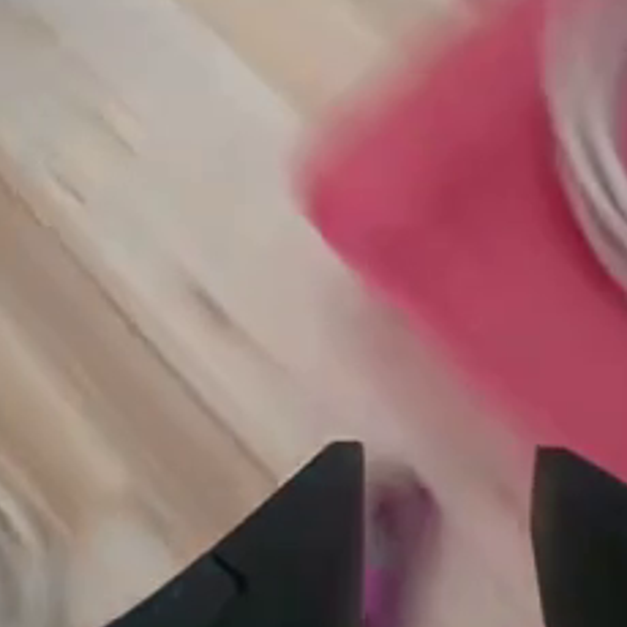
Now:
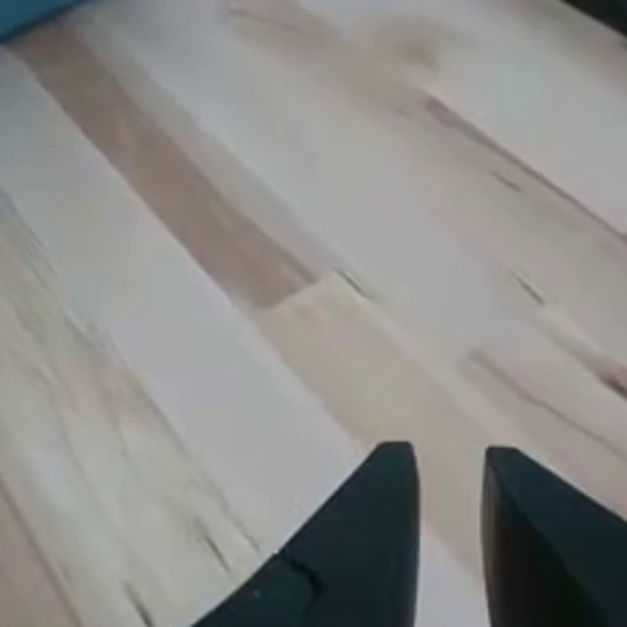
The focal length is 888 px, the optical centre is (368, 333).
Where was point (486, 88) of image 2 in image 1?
out of view
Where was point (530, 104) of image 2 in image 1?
out of view
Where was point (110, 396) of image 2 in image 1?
[15, 33]
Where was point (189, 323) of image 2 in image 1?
out of view
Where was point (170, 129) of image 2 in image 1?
out of view
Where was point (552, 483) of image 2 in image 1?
on the gripper
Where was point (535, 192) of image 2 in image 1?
out of view
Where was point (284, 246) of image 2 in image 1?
out of view
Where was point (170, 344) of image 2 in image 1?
out of view
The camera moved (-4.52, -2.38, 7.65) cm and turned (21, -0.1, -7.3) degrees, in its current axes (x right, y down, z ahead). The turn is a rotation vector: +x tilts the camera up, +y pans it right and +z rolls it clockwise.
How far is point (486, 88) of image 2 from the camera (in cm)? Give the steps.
Match in image 1: out of view, so can't triangulate
Depth by eye ≈ 38.9 cm
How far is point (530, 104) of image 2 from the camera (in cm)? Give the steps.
Match in image 1: out of view, so can't triangulate
Depth by eye ≈ 37.9 cm
